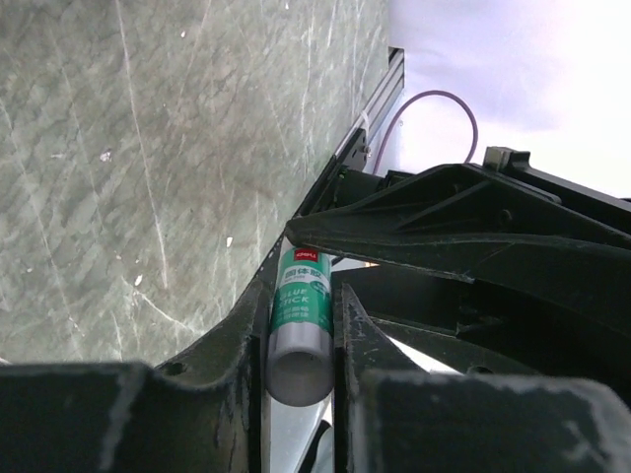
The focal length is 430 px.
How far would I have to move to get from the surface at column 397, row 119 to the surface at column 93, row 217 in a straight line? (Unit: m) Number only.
0.634

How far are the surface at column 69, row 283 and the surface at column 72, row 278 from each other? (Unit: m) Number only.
0.003

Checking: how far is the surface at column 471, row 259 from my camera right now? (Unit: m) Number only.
0.136

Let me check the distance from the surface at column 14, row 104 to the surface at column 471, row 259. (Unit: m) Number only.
0.218

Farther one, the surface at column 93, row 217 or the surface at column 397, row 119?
surface at column 397, row 119

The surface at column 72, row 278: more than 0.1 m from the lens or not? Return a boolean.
true

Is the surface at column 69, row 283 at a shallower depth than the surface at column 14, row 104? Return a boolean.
false

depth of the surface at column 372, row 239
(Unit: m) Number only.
0.148

